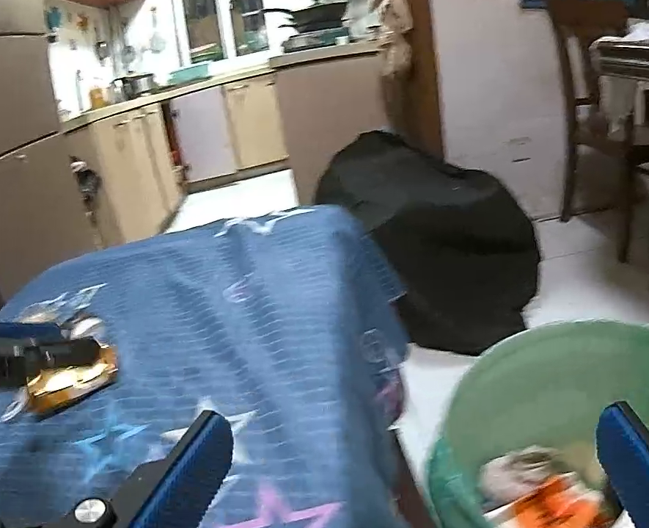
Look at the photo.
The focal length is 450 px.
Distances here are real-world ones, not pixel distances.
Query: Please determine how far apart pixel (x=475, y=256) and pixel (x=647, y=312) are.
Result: The estimated distance from pixel (x=647, y=312) to pixel (x=475, y=256) is 0.53 m.
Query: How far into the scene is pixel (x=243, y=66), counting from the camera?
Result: From the viewpoint of this photo, pixel (x=243, y=66) is 3.26 m away.
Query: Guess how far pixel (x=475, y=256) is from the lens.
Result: Pixel (x=475, y=256) lies at roughly 1.23 m from the camera.
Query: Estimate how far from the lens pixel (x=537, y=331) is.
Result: The scene depth at pixel (x=537, y=331) is 0.35 m.
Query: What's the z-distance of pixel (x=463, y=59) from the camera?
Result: The distance between the lens and pixel (x=463, y=59) is 1.40 m.
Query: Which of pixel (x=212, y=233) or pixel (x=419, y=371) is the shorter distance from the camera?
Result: Between pixel (x=212, y=233) and pixel (x=419, y=371), the one more in the foreground is pixel (x=212, y=233).
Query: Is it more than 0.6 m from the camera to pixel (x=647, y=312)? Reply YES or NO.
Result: YES.
